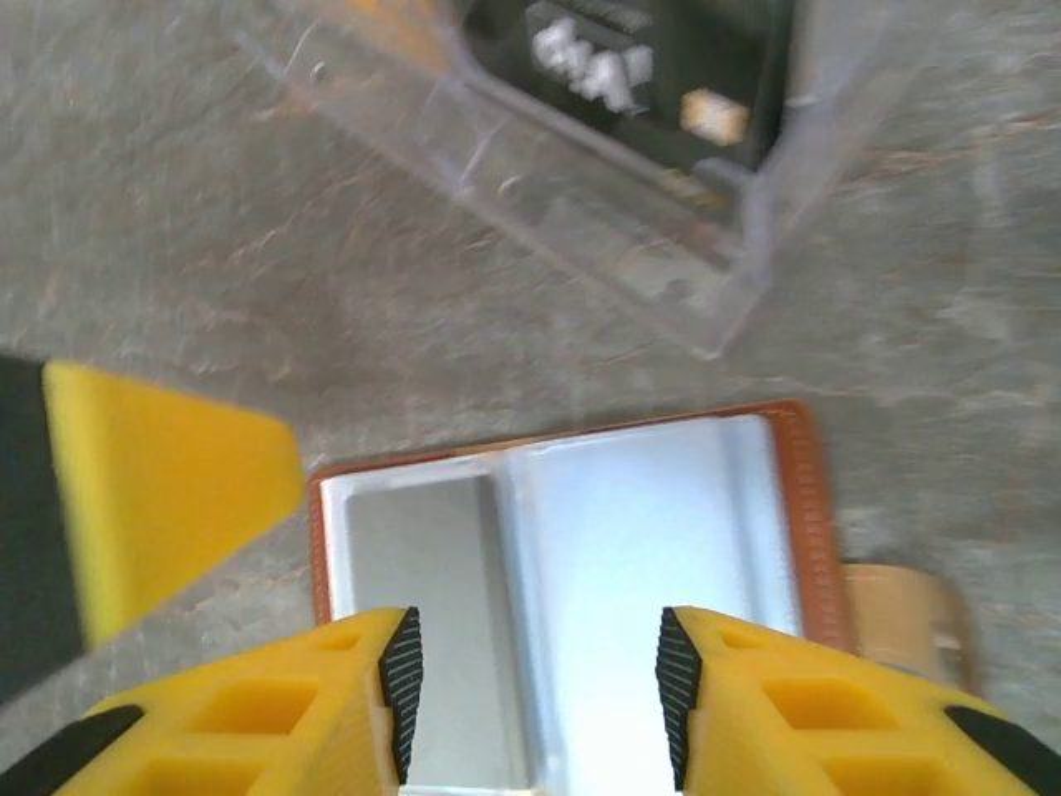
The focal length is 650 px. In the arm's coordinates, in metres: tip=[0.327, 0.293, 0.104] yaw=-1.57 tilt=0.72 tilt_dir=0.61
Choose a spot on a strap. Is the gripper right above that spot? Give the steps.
Strap: pixel (904, 614)
Where the gripper would land: (677, 564)
Offset right in the image ≈ 0.050 m
Offset up in the image ≈ -0.009 m
Image right, in the arm's axes = (cos(yaw), sin(yaw)) = (cos(-1.57), sin(-1.57)) = (0.001, -1.000)
Image up, in the arm's axes = (-sin(yaw), cos(yaw)) = (1.000, 0.001)
Move = offset right × image right + offset up × image up = 0.050 × (0.001, -1.000) + (-0.009) × (1.000, 0.001) = (-0.009, -0.050) m
New position = tip + move = (0.327, 0.293) + (-0.009, -0.050) = (0.318, 0.243) m
Distance to move = √((-0.009)² + (-0.050)²) = 0.051 m
Lined up (within 0.02 m)? 0.051 ≥ 0.02, so no
